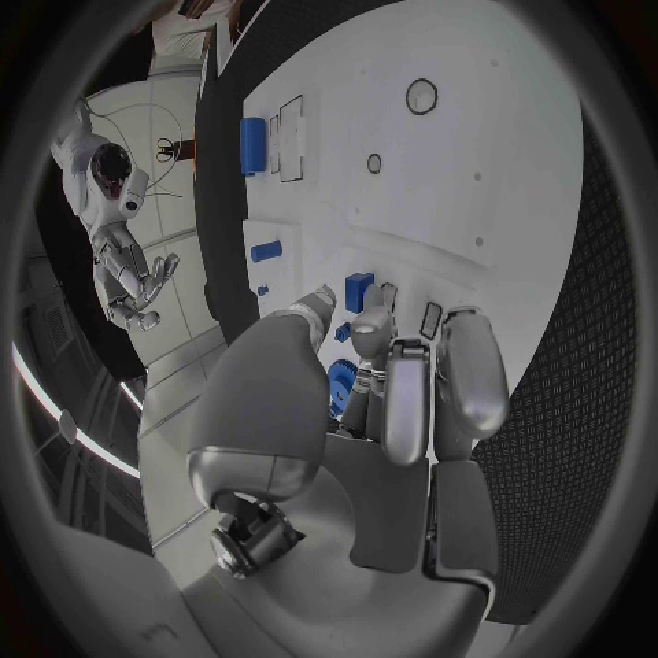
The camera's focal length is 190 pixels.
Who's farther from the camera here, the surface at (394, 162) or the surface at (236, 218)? surface at (236, 218)
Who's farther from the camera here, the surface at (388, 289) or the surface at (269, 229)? surface at (269, 229)
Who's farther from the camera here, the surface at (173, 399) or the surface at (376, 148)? surface at (173, 399)
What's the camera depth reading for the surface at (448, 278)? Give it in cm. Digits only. 10.8
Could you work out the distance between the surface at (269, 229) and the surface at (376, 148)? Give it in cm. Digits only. 16.1
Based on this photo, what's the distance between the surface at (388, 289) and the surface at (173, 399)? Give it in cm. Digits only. 251.1
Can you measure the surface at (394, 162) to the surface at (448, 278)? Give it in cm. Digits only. 7.2
